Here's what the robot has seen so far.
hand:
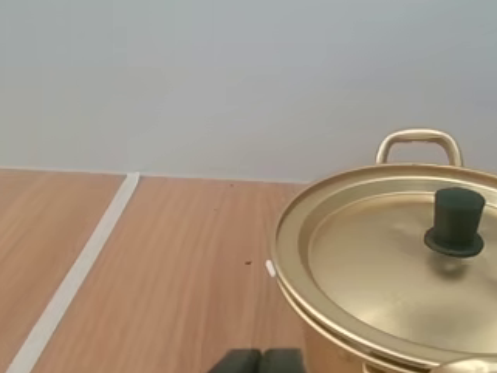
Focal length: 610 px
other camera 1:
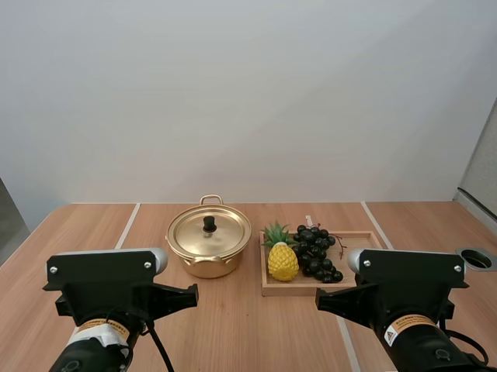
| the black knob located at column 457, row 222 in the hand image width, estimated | 2.1 cm |
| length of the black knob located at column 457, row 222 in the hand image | 3.4 cm |
